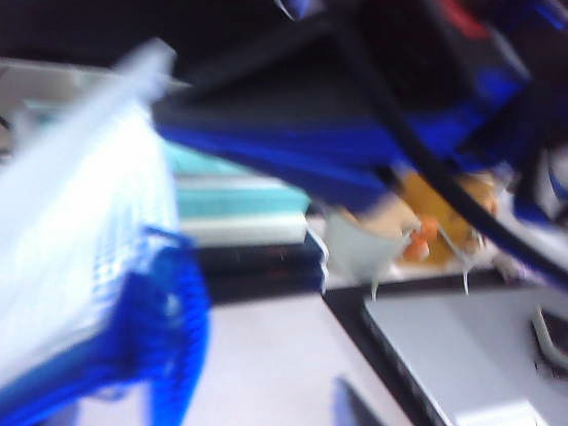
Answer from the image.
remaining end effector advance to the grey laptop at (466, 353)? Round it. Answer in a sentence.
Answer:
Depth-wise, along the approach, the grey laptop at (466, 353) lies in front of the fingers by 10 in.
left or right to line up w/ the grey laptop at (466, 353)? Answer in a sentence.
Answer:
Relative to my fingers, the grey laptop at (466, 353) is on my right.
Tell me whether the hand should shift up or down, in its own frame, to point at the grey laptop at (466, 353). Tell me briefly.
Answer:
Shift down.
